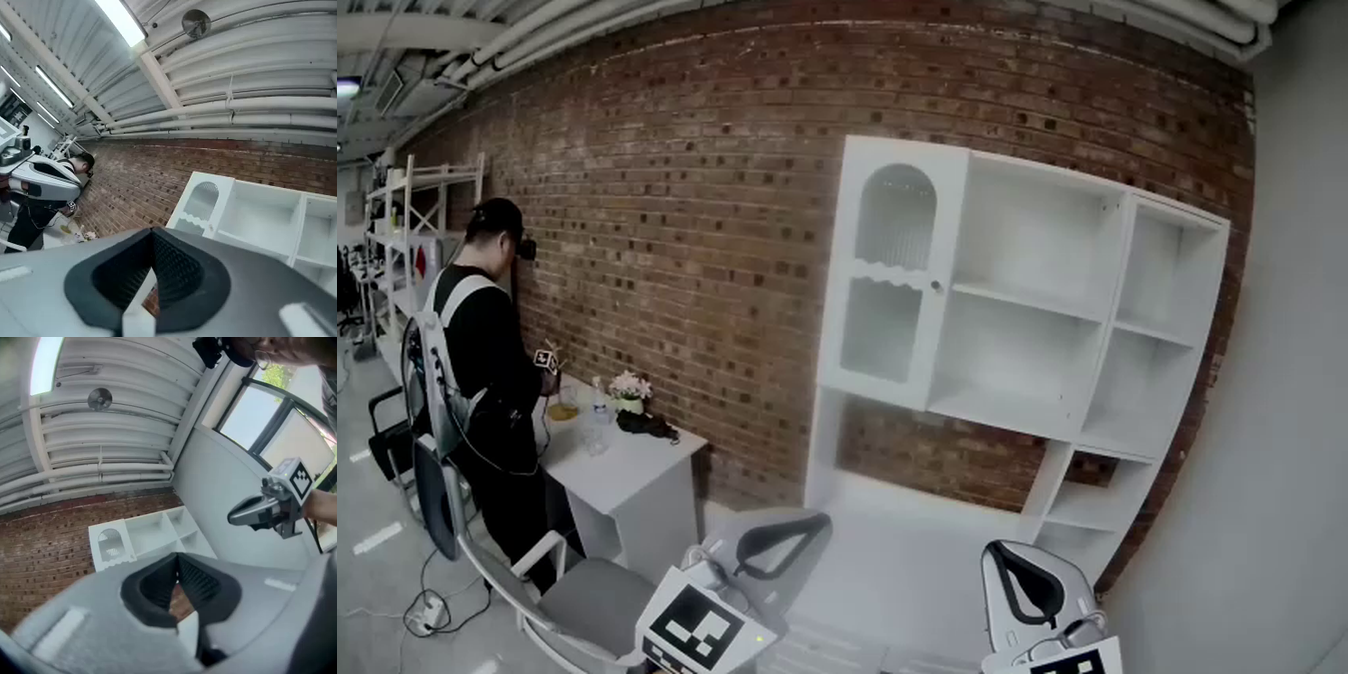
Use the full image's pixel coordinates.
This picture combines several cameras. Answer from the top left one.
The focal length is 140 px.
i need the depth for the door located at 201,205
83.0cm.
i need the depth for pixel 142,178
173.6cm.
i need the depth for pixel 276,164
100.5cm.
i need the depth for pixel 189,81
139.4cm.
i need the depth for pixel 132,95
200.9cm.
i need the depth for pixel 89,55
152.5cm.
